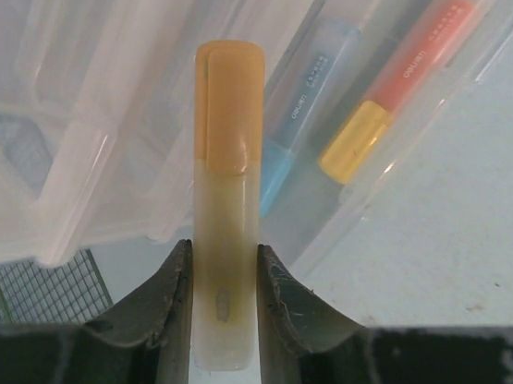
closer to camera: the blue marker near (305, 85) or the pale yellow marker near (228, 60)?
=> It looks like the pale yellow marker is nearer.
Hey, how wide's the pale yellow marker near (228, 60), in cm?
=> Roughly 2.1 centimeters.
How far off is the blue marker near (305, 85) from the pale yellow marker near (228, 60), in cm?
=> Looks like 10.9 centimeters.
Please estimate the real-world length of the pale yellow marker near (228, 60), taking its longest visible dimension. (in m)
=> About 0.109 meters.
